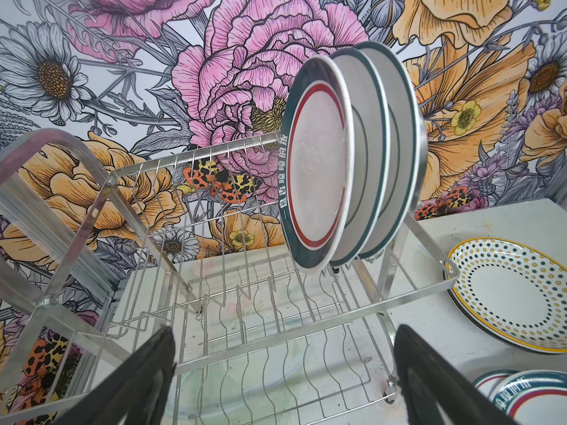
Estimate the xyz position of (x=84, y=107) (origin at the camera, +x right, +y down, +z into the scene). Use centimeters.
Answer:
(-31.5, -15.6, 37.7)

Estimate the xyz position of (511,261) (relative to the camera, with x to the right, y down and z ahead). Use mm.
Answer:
(457, 90, 477)

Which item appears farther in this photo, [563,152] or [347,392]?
[563,152]

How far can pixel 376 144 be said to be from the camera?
14.9cm

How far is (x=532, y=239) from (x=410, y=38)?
513mm

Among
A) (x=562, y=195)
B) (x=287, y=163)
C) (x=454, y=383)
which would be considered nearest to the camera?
(x=454, y=383)

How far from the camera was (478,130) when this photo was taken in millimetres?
494

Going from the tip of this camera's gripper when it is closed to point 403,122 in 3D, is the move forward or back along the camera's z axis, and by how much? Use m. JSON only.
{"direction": "forward", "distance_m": 0.051}

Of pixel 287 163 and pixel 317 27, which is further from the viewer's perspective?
pixel 317 27

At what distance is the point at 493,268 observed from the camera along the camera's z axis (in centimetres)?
47.5

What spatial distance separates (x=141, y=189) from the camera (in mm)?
482

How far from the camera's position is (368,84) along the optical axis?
0.515 feet

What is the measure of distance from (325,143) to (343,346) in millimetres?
367

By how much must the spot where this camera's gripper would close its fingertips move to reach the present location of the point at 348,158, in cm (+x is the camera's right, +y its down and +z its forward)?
(3.8, -7.9, 4.6)

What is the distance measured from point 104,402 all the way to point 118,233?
58.2 centimetres

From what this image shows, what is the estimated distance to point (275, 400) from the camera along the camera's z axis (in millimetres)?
399

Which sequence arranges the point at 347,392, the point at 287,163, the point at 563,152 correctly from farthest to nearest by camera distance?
the point at 563,152 > the point at 347,392 > the point at 287,163

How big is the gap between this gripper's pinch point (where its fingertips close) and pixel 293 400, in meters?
0.38

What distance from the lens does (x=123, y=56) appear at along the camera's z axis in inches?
13.49

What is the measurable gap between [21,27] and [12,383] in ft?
1.32

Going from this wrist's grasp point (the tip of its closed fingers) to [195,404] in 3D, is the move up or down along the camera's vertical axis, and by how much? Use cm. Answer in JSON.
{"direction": "down", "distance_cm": 25.1}

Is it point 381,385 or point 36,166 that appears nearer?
point 381,385

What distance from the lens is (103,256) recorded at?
1.916ft

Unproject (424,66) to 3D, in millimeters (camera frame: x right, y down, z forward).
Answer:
(243, -236, 402)

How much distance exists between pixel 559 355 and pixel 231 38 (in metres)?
0.65

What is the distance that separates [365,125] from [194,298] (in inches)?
20.36

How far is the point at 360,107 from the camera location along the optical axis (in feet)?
0.54
